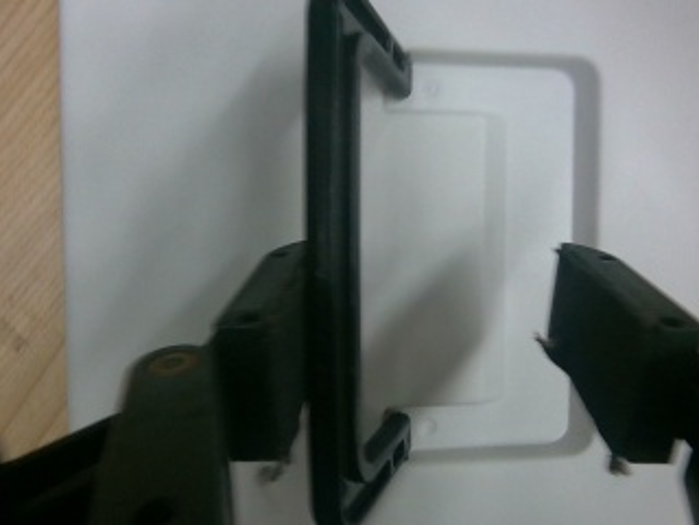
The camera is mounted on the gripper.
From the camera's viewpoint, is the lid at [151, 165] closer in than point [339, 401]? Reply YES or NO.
NO

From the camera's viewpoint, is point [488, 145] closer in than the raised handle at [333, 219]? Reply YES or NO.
NO

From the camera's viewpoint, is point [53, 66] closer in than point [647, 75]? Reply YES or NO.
NO

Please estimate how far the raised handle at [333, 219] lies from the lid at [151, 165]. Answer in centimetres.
7.7 cm

